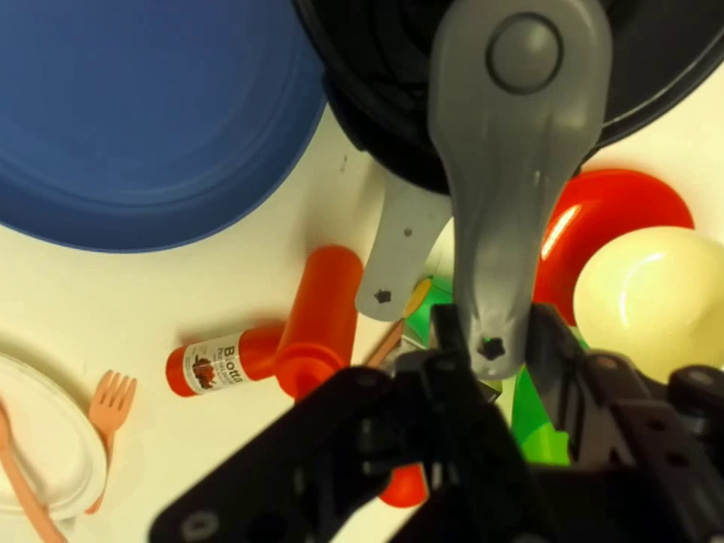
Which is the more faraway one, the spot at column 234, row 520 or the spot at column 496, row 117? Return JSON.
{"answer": "spot at column 496, row 117"}
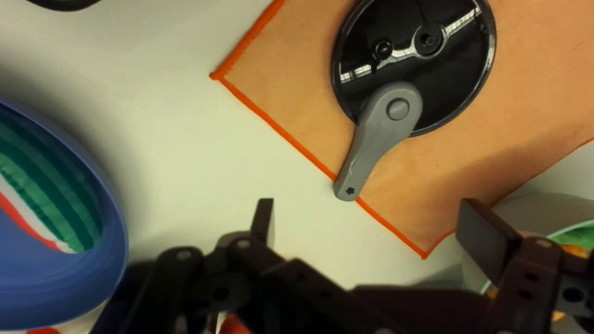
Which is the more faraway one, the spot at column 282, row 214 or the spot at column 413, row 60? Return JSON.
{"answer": "spot at column 282, row 214"}
